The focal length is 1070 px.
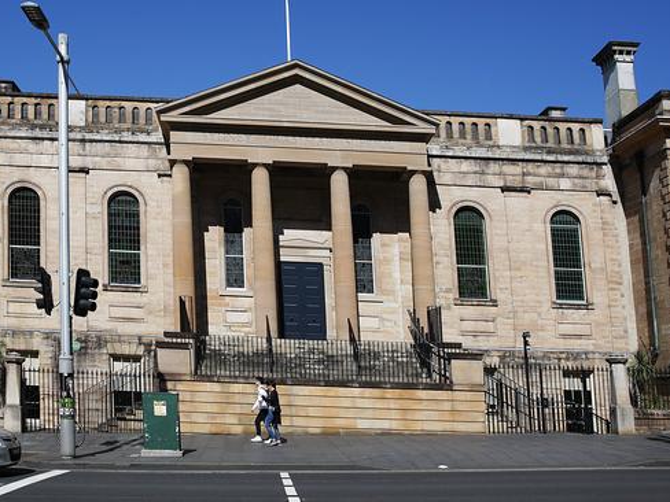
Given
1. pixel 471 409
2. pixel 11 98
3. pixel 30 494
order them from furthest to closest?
pixel 11 98 > pixel 471 409 > pixel 30 494

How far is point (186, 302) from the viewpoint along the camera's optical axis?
31348 mm

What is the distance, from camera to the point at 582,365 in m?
35.5

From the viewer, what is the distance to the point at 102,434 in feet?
87.6

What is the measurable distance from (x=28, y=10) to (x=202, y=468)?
30.2 ft

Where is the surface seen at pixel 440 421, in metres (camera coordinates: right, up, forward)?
(2.78, -4.52, 28.38)

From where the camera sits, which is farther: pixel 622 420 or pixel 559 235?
pixel 559 235

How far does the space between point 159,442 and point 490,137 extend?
1906 centimetres

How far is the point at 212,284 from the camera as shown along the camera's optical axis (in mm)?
33896

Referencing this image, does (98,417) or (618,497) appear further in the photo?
(98,417)

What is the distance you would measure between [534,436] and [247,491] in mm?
13716

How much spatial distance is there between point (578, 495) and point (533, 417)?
1602cm

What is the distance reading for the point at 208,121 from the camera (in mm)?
32583

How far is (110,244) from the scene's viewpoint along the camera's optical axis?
33.6m

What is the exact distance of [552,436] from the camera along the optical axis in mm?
28095

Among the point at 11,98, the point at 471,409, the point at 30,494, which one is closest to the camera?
the point at 30,494

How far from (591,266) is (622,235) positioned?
5.54ft

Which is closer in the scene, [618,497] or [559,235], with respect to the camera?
[618,497]

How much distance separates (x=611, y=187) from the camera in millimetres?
37282

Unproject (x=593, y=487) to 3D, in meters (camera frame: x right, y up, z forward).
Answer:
(4.09, -3.74, 17.02)

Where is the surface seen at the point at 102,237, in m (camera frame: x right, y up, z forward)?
(-7.31, 0.41, 33.38)

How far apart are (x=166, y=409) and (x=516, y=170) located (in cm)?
1875

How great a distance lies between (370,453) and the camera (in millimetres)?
23425
